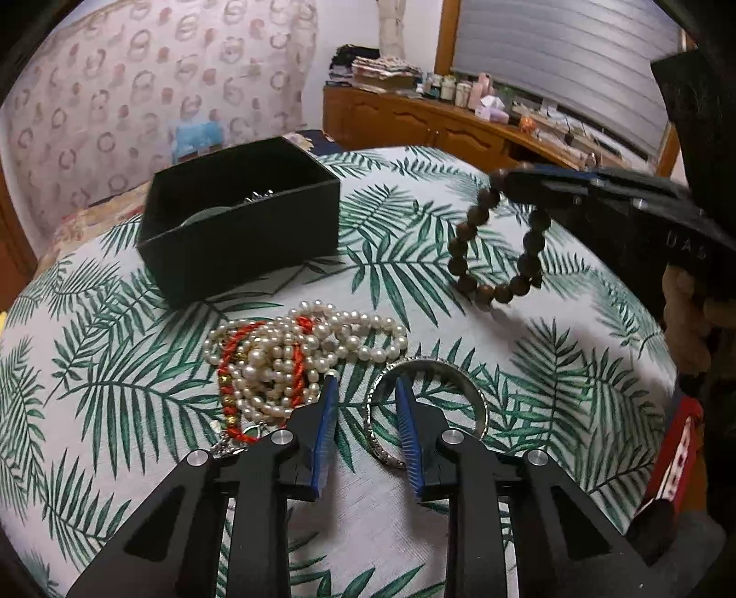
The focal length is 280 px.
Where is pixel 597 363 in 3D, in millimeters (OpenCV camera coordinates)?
(174, 38, 159)

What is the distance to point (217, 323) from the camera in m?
0.155

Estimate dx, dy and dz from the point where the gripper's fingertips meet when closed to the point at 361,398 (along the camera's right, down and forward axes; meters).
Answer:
(-0.003, 0.008, 0.006)

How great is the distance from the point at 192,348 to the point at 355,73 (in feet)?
6.451

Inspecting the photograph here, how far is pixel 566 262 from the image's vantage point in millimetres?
234

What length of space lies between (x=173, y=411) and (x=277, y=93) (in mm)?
2159

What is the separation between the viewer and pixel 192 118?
1.273 metres

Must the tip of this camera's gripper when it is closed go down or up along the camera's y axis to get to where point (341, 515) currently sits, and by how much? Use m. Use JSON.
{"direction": "down", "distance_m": 0.052}

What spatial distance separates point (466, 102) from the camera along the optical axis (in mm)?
1182

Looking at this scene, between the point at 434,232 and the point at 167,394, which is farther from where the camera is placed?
the point at 434,232

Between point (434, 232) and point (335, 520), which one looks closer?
point (335, 520)

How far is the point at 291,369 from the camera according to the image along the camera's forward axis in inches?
4.88

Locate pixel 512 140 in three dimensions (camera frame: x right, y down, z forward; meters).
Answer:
(0.600, -0.714, 0.895)

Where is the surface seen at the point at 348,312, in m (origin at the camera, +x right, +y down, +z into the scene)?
(-0.011, -0.001, 0.170)

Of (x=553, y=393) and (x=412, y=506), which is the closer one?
(x=412, y=506)

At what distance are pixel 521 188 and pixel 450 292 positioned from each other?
0.089 metres

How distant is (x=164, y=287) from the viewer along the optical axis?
0.457ft

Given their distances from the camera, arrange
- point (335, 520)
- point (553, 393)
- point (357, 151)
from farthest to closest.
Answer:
point (357, 151), point (553, 393), point (335, 520)

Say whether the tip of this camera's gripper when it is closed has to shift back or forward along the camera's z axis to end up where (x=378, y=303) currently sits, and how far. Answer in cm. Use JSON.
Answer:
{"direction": "forward", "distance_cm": 4.5}

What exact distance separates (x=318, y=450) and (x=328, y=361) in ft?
0.207

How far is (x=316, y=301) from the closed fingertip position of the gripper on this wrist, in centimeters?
6.1

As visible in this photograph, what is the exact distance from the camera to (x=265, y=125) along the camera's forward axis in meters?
1.599

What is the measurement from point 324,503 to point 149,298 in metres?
0.178

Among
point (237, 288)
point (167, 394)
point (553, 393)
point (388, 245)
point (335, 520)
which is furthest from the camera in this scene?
point (388, 245)

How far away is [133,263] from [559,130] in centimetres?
163.5

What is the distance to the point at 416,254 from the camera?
0.690 ft

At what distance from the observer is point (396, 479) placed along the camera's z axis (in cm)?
11.2
